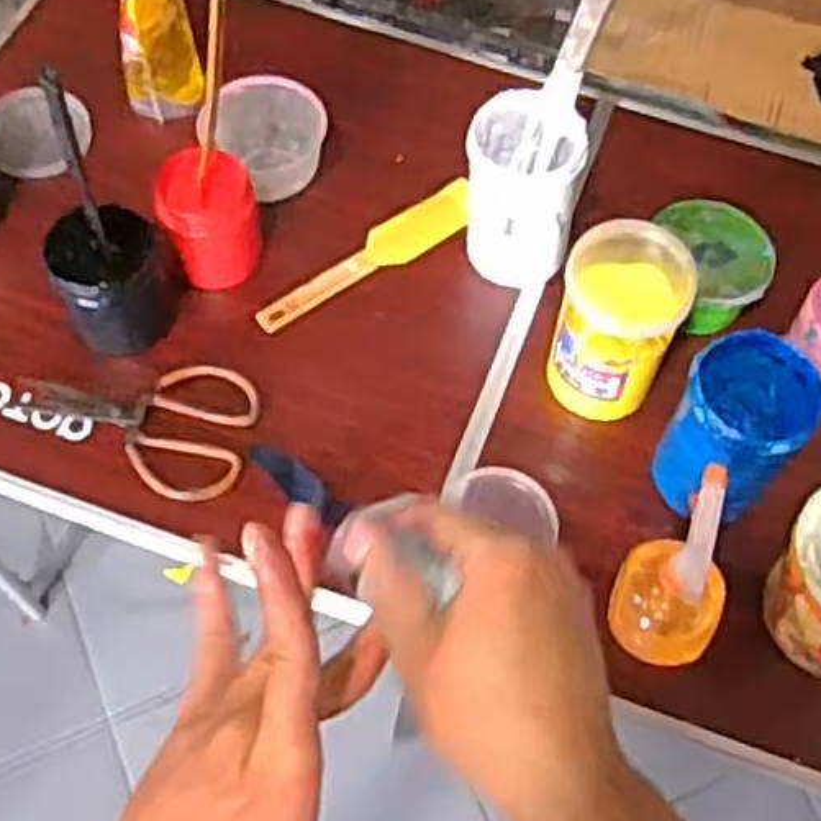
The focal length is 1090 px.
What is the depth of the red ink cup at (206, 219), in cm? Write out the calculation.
Endpoints: (206, 149), (206, 292)
Physical size ≈ 12.5 cm
Size in pixels = 292 − 149 = 143 px
Distance from the camera = focal length × physical size ÷ size in pixels = 1090 × 12.5 ÷ 143 = 95.3 cm
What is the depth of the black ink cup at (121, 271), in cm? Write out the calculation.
Endpoints: (112, 204), (112, 358)
Physical size ≈ 12.7 cm
Size in pixels = 358 − 204 = 154 px
Distance from the camera = focal length × physical size ÷ size in pixels = 1090 × 12.7 ÷ 154 = 89.9 cm
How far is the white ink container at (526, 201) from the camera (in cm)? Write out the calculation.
Endpoints: (518, 87), (518, 291)
Physical size ≈ 17.9 cm
Size in pixels = 291 − 87 = 204 px
Distance from the camera = focal length × physical size ÷ size in pixels = 1090 × 17.9 ÷ 204 = 95.6 cm
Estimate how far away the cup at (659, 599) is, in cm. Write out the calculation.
Endpoints: (666, 538), (666, 669)
Physical size ≈ 9.7 cm
Size in pixels = 669 − 538 = 131 px
Distance from the camera = focal length × physical size ÷ size in pixels = 1090 × 9.7 ÷ 131 = 80.7 cm
